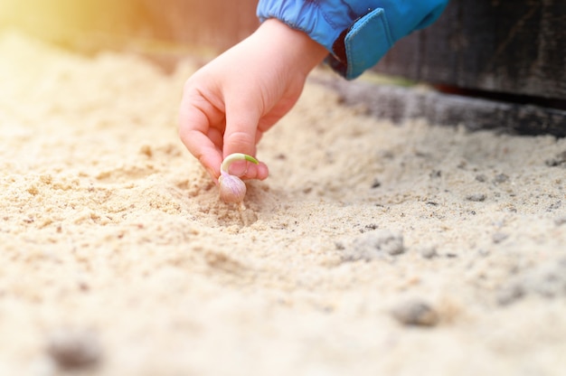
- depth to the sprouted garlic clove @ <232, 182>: 22.4 inches
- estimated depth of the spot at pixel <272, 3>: 24.4 inches
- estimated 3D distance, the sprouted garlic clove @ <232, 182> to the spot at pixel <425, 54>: 12.0 inches
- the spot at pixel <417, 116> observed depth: 31.5 inches
